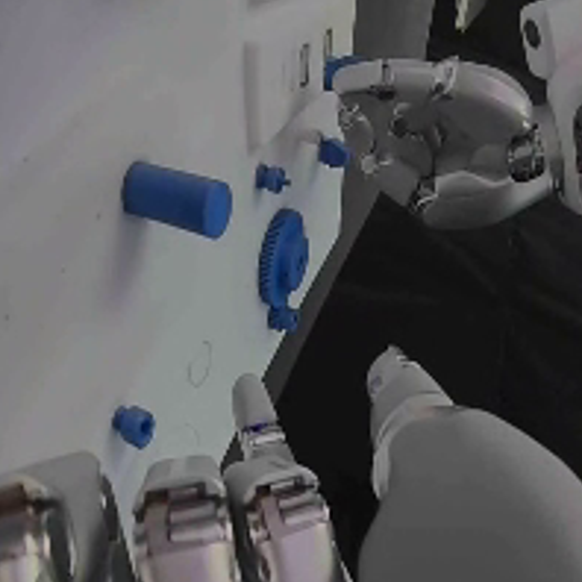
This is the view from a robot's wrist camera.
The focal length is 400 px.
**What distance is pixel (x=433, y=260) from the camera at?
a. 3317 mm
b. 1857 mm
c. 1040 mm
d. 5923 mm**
c. 1040 mm

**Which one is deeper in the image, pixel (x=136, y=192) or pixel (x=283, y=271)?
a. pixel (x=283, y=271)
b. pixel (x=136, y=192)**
a. pixel (x=283, y=271)

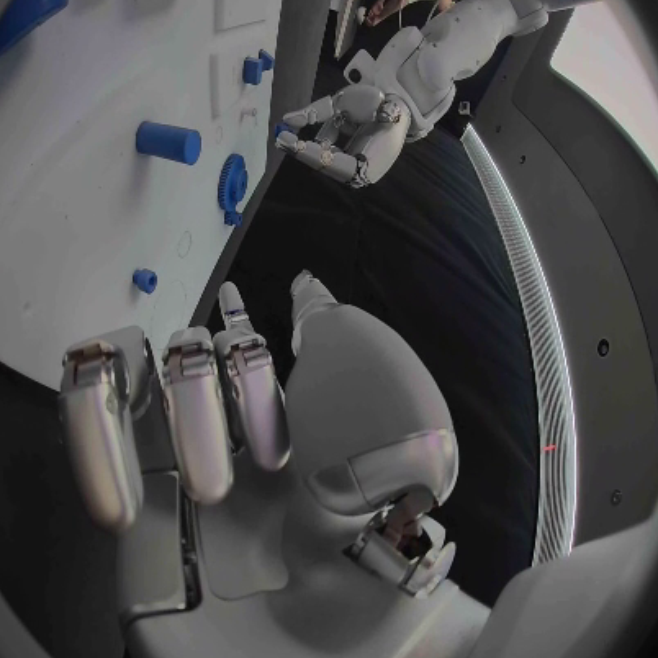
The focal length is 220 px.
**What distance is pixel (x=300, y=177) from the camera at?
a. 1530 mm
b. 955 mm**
b. 955 mm

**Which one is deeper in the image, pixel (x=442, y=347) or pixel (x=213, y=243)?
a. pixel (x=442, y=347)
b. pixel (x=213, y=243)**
a. pixel (x=442, y=347)

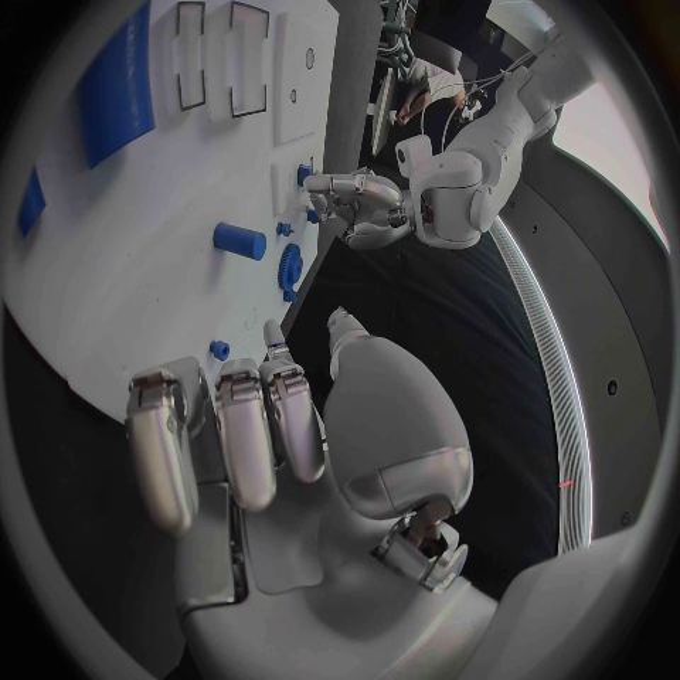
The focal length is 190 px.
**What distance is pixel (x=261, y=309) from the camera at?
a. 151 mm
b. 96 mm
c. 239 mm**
c. 239 mm

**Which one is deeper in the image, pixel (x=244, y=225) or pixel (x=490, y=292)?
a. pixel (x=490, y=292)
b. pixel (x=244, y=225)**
a. pixel (x=490, y=292)

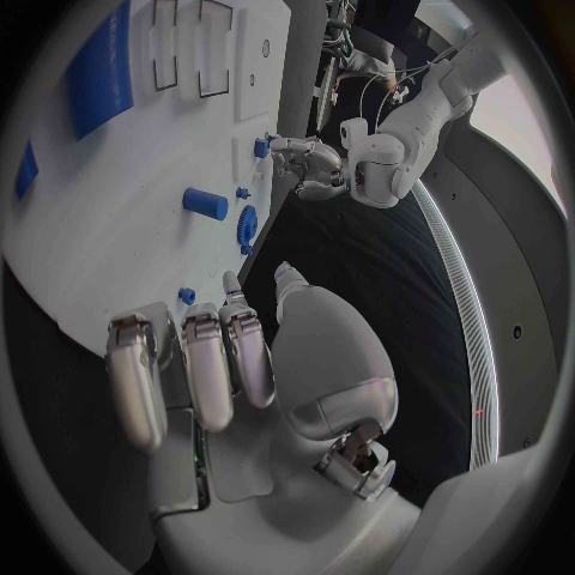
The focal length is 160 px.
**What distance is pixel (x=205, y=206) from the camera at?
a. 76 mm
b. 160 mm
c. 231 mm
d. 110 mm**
d. 110 mm

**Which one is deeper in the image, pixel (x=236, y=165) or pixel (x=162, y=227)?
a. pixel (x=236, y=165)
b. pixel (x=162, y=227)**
a. pixel (x=236, y=165)

